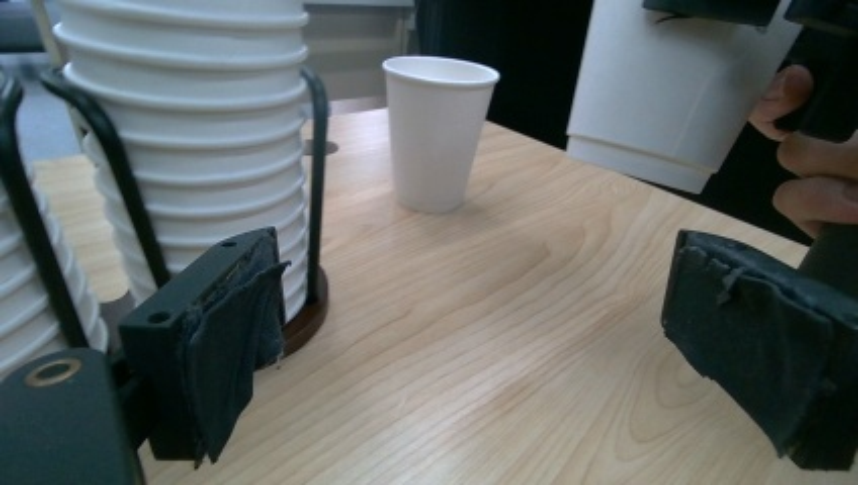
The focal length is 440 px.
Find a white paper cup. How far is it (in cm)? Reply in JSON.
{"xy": [676, 73], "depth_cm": 15.2}
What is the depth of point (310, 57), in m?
1.645
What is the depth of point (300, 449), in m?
0.182
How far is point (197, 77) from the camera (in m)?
0.147
